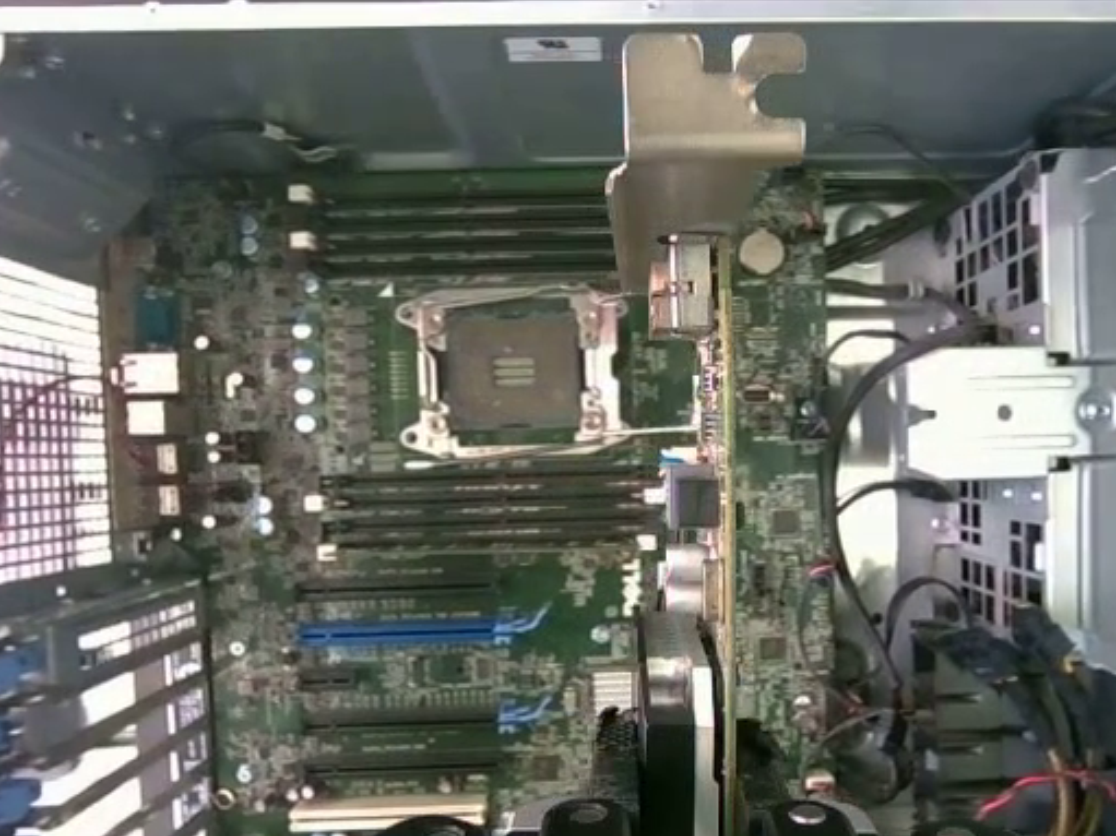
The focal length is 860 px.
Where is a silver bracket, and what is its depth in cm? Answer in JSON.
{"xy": [1001, 413], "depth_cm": 31.6}
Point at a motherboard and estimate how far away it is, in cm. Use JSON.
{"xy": [418, 446], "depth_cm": 38.6}
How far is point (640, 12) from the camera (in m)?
0.241
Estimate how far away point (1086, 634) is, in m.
0.313
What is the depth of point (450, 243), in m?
0.385
